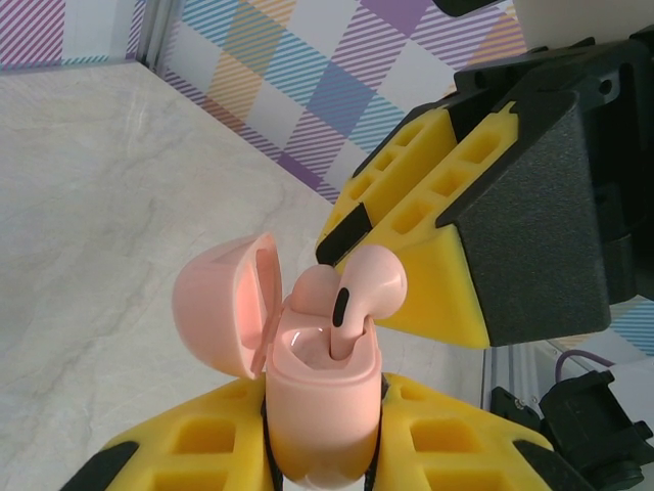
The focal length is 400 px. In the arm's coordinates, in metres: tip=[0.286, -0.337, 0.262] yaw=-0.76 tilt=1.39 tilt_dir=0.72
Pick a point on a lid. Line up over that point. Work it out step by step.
Lid: at (220, 307)
Where the gripper would land: (324, 398)
Gap right in the picture ≈ -0.032 m
Gap up in the picture ≈ -0.008 m (measured in the arm's xy plane; from this camera angle, the point appears above the landing spot)
Picture right, in the arm's axes = (cos(yaw), sin(yaw)) = (cos(-0.76), sin(-0.76)) = (0.725, -0.689)
Picture up, in the arm's axes = (-sin(yaw), cos(yaw)) = (0.689, 0.725)
Move = gap right * picture right + gap up * picture up = -0.032 * (0.725, -0.689) + (-0.008) * (0.689, 0.725) = (-0.029, 0.016) m
Target = tip + move = (0.286, -0.337) + (-0.029, 0.016) = (0.257, -0.321) m
Distance to move = sqrt((-0.029)^2 + 0.016^2) = 0.033 m
Lined up before the move (within 0.02 m)? 0.033 >= 0.02, so no
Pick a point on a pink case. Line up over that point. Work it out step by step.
Pink case: at (323, 410)
Where the gripper would land: (324, 398)
Gap right in the picture ≈ -0.013 m
Gap up in the picture ≈ -0.019 m
Picture right, in the arm's axes = (cos(yaw), sin(yaw)) = (cos(-0.76), sin(-0.76)) = (0.725, -0.689)
Picture up, in the arm's axes = (-sin(yaw), cos(yaw)) = (0.689, 0.725)
Move = gap right * picture right + gap up * picture up = -0.013 * (0.725, -0.689) + (-0.019) * (0.689, 0.725) = (-0.023, -0.005) m
Target = tip + move = (0.286, -0.337) + (-0.023, -0.005) = (0.263, -0.342) m
Distance to move = sqrt((-0.023)^2 + (-0.005)^2) = 0.024 m
Lined up before the move (within 0.02 m)? 0.024 >= 0.02, so no
